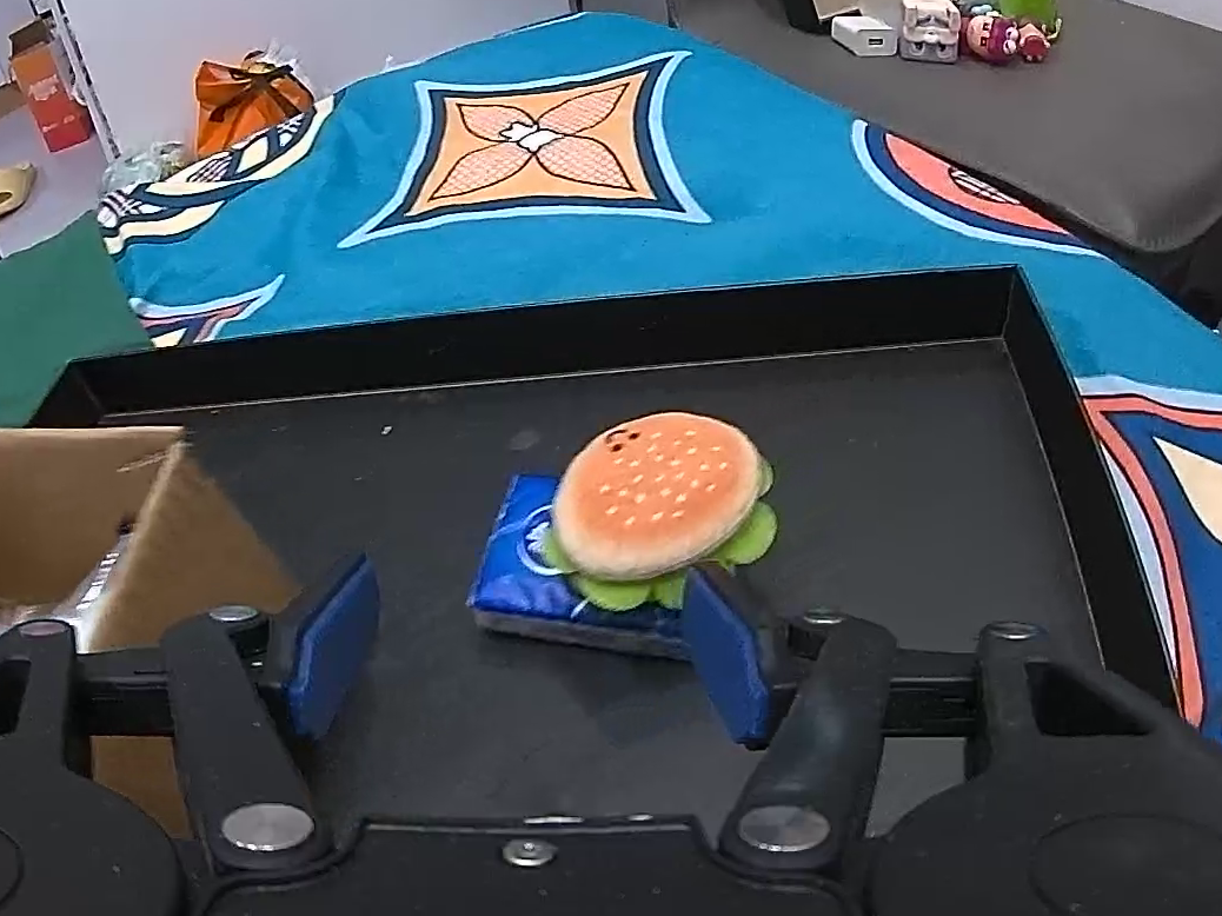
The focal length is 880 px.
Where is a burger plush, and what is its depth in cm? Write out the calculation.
Location: (663, 492)
Edges: (559, 569), (756, 450)
Size in pixels = √((756 − 559)² + (569 − 450)²) = 230 px
Actual size ≈ 6.1 cm
Depth = focal length × actual size / size in pixels = 880 × 6.1 / 230 = 23.3 cm
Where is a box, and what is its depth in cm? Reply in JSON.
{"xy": [61, 120], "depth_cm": 179.3}
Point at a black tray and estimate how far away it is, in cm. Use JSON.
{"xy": [944, 498], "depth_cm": 25.8}
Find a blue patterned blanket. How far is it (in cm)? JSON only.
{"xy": [577, 158], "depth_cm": 46.6}
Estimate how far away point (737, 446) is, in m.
0.230
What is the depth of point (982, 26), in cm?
55.7
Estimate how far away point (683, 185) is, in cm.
43.2
